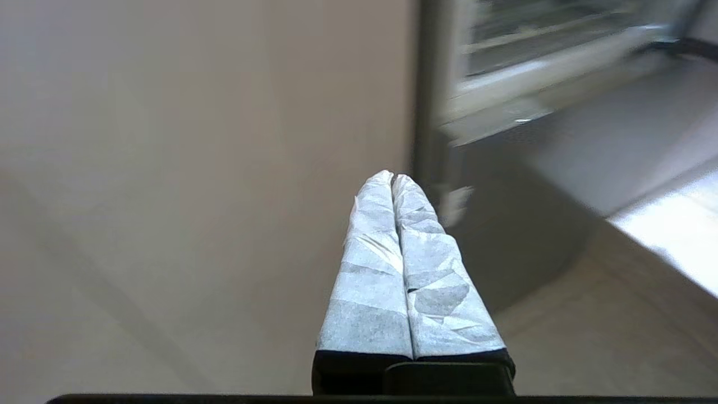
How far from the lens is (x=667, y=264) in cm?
123.0

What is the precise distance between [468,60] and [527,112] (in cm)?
13.6

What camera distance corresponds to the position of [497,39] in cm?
55.3

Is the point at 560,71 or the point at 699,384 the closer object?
the point at 560,71

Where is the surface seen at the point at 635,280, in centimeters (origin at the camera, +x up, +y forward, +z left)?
(-25.0, 121.1, -92.9)

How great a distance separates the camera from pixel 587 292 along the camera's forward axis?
121.1cm

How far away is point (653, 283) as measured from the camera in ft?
3.937

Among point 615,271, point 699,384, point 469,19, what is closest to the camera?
point 469,19

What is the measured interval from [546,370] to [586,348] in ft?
0.486

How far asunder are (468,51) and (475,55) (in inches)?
0.51

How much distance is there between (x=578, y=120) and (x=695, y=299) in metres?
0.938

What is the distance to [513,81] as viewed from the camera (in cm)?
60.1

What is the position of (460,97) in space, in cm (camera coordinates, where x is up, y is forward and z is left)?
(18.0, 60.8, -17.0)

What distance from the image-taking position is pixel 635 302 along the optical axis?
116.5 cm

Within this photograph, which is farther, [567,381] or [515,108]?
[567,381]

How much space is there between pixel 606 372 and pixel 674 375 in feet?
0.579

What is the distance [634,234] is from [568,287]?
0.362 m

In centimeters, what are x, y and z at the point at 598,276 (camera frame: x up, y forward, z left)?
(-24.2, 124.0, -82.2)

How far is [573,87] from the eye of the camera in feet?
2.057

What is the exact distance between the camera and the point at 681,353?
3.442ft

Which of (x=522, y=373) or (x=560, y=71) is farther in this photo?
(x=522, y=373)

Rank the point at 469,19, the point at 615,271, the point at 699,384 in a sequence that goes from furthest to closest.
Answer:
1. the point at 615,271
2. the point at 699,384
3. the point at 469,19

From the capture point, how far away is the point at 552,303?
1171 millimetres
